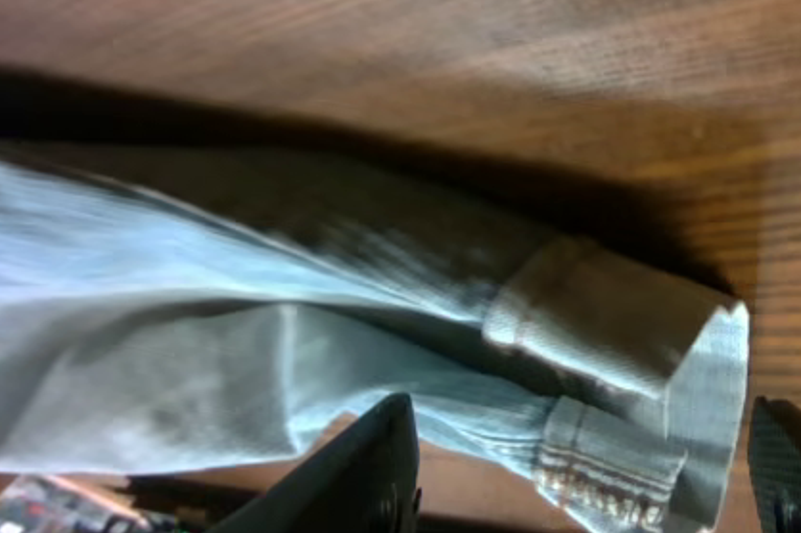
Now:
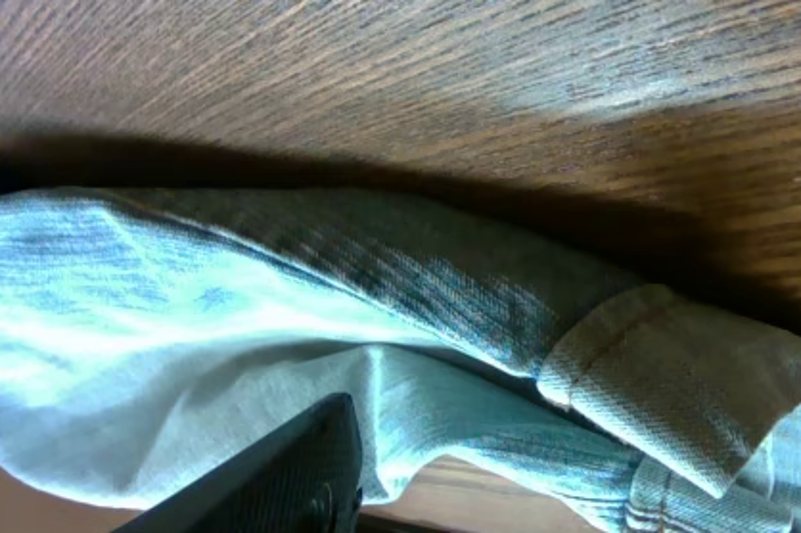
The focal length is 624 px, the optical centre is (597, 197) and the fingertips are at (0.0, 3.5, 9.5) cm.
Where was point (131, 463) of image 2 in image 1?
[3, 422]
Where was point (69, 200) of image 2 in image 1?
out of view
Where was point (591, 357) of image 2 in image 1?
[536, 296]
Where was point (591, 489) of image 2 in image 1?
[508, 430]
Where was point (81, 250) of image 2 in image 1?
out of view
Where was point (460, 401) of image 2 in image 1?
[380, 353]
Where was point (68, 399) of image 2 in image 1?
out of view
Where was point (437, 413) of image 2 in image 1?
[357, 364]
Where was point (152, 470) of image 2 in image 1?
[30, 430]
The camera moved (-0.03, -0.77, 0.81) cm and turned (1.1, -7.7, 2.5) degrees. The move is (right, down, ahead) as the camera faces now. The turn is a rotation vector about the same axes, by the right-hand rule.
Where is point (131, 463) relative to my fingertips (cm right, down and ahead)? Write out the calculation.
In image 1: (3, 422)
Lens distortion: small
With the camera's turn undone = (3, 422) rotated by (-1.1, 7.7, -2.5) degrees = (151, 433)
Parallax in y = 433 - 463 = -30 px
Pixels from centre = 433 - 197 = 236 px
Depth = (focal length * move down - pixels from centre * move ahead) / parallax = (624 * (-0.77) - 236 * 0.81) / (-30) = (-480.48 - 191.16) / (-30) = -671.64 / (-30) = 22.4 cm
Right of the camera: about -17.0 cm
Down from the camera: about 9.7 cm
Offset = (right, down, depth) - fingertips = (-17.0, 9.7, 22.4) - (0.0, 3.5, 9.5) = (-17.0, 6.2, 12.9) cm
Would closing now pinch that exact spot? no
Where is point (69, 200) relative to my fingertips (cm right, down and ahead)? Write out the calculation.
In image 1: out of view, so can't triangulate
Estimated depth: about 14.8 cm
Right of the camera: about -12.7 cm
Down from the camera: about 0.1 cm
Offset = (right, down, depth) - fingertips = (-12.7, 0.1, 14.8) - (0.0, 3.5, 9.5) = (-12.7, -3.4, 5.3) cm
Would closing now pinch that exact spot? no
